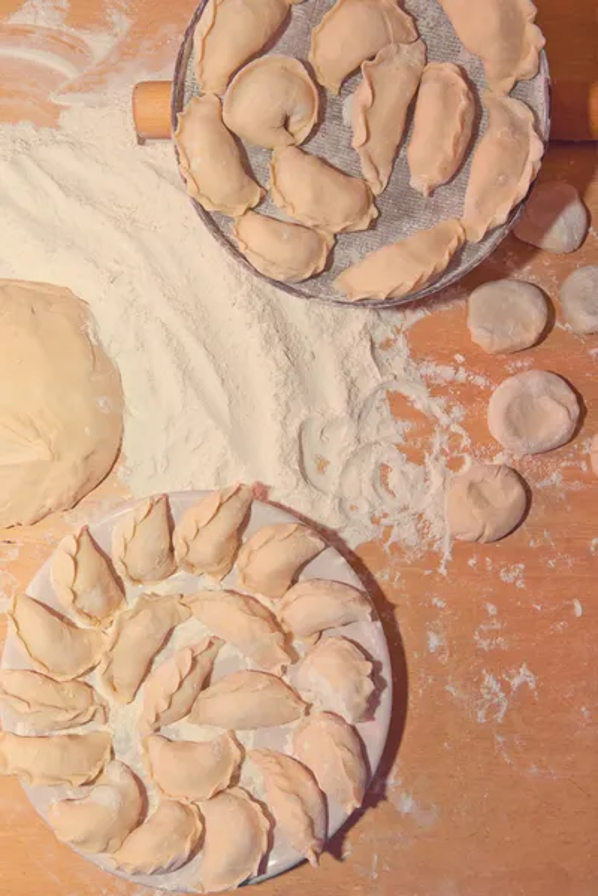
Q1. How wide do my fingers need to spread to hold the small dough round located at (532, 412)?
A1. 54 millimetres

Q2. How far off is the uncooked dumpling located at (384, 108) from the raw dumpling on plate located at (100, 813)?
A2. 463 millimetres

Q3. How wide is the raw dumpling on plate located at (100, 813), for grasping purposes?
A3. 37 millimetres

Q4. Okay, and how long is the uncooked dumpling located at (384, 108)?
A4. 90 millimetres

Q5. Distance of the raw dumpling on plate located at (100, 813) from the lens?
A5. 779 millimetres

